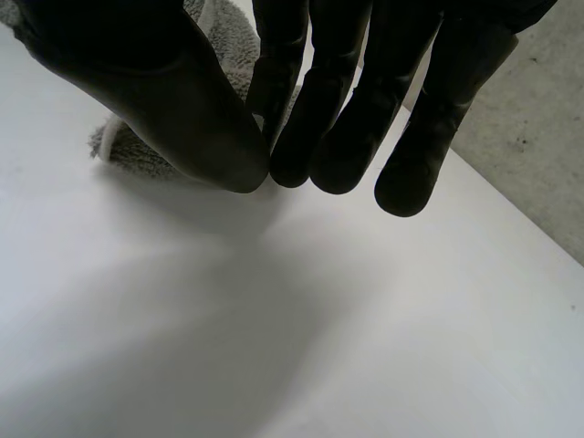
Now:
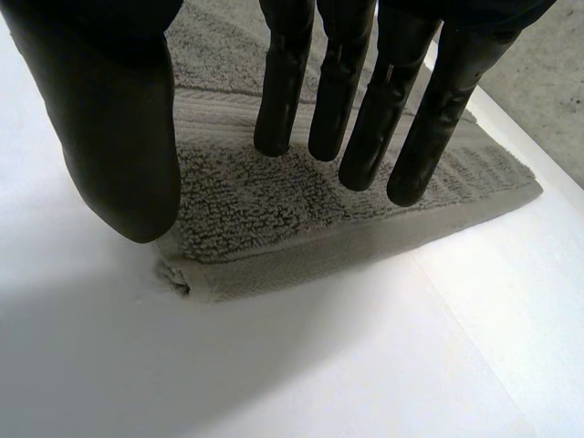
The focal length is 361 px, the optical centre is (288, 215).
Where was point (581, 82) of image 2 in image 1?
[525, 122]
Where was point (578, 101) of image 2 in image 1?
[524, 141]
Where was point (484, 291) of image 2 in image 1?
out of view
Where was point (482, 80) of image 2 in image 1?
hidden
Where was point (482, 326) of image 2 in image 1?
out of view
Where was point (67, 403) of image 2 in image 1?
out of view
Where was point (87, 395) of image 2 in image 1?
out of view
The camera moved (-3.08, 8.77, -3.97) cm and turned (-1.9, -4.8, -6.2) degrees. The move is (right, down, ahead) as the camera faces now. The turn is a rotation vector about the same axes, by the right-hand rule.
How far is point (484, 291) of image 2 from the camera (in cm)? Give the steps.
In image 1: out of view, so can't triangulate
Estimated depth ≈ 19.8 cm
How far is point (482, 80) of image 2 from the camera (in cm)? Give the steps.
In image 1: hidden, so can't triangulate
Estimated depth ≈ 64.5 cm
